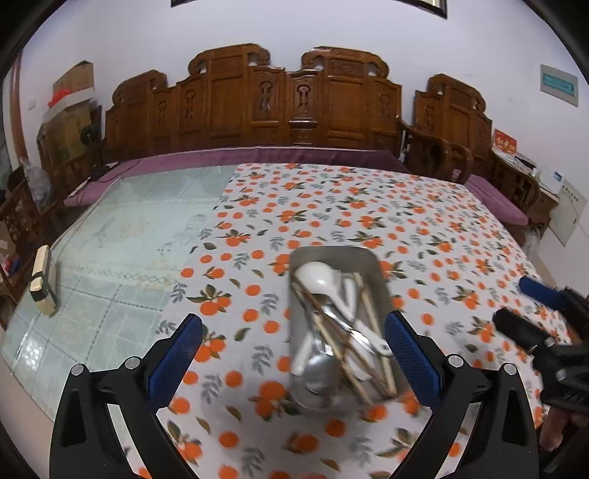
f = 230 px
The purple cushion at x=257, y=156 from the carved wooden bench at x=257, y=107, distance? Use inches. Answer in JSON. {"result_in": 14.8}
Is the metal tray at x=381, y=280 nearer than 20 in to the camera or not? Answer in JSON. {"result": true}
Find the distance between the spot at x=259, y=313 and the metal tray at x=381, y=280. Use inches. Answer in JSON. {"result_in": 6.5}
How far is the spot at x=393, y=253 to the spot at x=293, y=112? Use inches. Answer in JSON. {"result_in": 43.6}
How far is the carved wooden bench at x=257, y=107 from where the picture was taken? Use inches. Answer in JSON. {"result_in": 43.9}
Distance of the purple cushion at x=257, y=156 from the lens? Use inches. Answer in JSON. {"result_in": 41.2}
